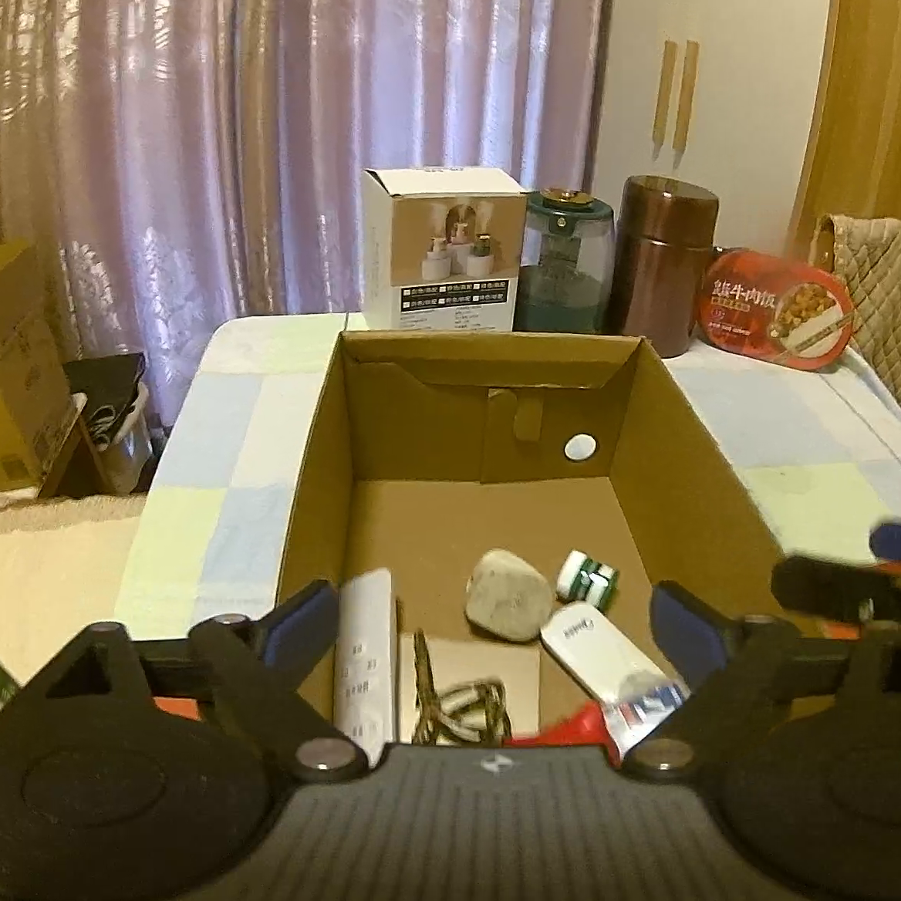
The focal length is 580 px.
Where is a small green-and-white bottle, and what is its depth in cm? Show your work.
Position in the image: (588, 574)
Edges: (559, 571), (614, 596)
Span in pixels = √((614 − 559)² + (596 − 571)²) = 60 px
True span ≈ 3.9 cm
Distance from the camera = focal length × true span ÷ span in pixels = 580 × 3.9 ÷ 60 = 37.7 cm
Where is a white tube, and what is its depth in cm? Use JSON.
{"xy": [608, 657], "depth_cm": 31.5}
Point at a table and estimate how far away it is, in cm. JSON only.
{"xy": [227, 438], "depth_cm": 46.6}
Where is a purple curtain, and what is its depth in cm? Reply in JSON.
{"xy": [240, 136], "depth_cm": 111.2}
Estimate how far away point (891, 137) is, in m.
0.617
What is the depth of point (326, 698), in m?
0.267
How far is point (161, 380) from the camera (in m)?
1.488
